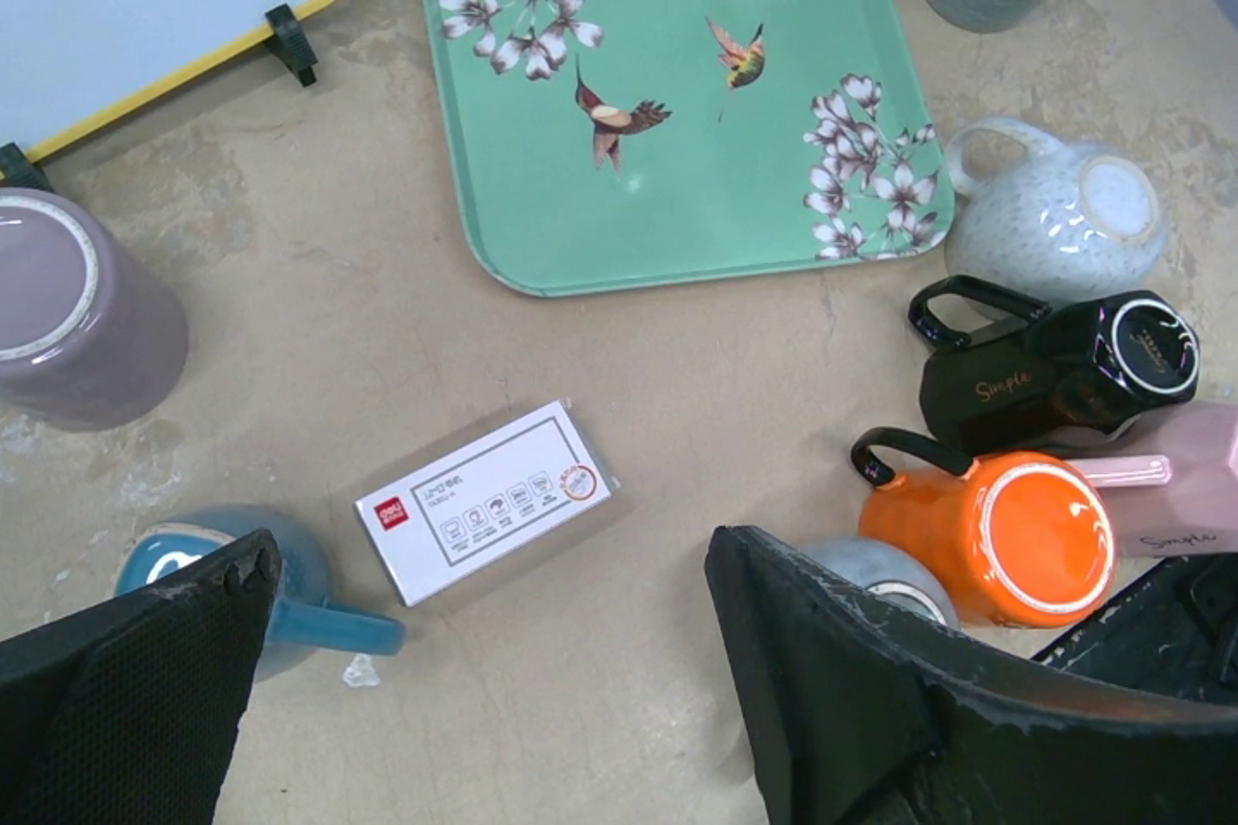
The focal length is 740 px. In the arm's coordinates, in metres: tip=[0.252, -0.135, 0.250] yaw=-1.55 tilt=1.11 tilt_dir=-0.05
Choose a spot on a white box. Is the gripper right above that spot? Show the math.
White box: pixel (485, 501)
Where the gripper would land: (463, 593)
Error right in the image: about 0.009 m
Error up in the image: about 0.042 m
Image right, in the arm's axes = (cos(yaw), sin(yaw)) = (cos(-1.55), sin(-1.55)) = (0.021, -1.000)
Image up, in the arm's axes = (-sin(yaw), cos(yaw)) = (1.000, 0.021)
Move = error right * image right + error up * image up = 0.009 * (0.021, -1.000) + 0.042 * (1.000, 0.021) = (0.042, -0.008) m
New position = tip + move = (0.252, -0.135) + (0.042, -0.008) = (0.294, -0.143) m
Length of the move = sqrt(0.042^2 + (-0.008)^2) = 0.043 m
Lined up (within 0.02 m)? 0.043 >= 0.02, so no
